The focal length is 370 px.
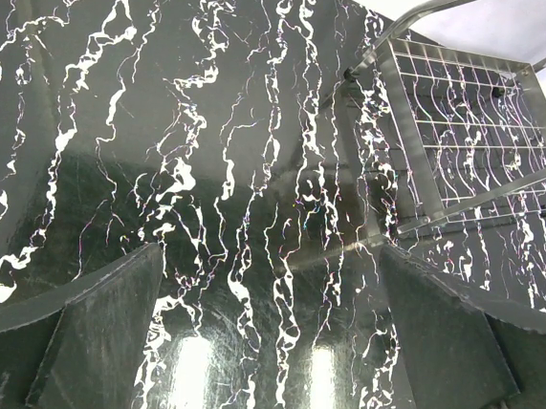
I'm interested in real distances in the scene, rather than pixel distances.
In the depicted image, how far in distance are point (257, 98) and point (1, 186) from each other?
1.001 feet

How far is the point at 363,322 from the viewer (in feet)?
1.51

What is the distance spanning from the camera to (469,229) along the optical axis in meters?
0.59

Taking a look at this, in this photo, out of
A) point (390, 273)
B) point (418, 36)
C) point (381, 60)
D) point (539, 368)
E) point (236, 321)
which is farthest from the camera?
point (418, 36)

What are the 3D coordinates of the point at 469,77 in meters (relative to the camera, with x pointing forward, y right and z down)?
(0.732, 0.391, -0.253)

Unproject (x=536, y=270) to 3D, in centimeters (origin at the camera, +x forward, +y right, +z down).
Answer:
(63.2, 45.7, 11.5)

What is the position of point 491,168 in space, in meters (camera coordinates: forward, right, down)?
(0.666, 0.396, -0.065)

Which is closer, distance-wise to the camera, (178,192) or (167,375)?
(167,375)

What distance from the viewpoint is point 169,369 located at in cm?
35.8

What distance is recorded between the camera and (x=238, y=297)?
1.334 feet

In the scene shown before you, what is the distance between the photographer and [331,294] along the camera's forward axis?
0.45 metres

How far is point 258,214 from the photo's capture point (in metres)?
0.45

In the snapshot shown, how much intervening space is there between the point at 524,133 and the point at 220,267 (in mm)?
699

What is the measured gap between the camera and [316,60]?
56.8cm

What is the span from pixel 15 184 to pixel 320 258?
334mm

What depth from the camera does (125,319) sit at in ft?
0.36

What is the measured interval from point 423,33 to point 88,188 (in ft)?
2.17

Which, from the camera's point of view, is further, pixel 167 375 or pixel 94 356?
pixel 167 375

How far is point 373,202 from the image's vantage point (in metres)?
0.53

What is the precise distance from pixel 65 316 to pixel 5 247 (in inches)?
12.68

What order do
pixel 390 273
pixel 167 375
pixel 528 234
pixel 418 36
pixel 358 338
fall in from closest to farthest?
pixel 390 273, pixel 167 375, pixel 358 338, pixel 528 234, pixel 418 36

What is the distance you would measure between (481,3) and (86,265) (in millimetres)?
732
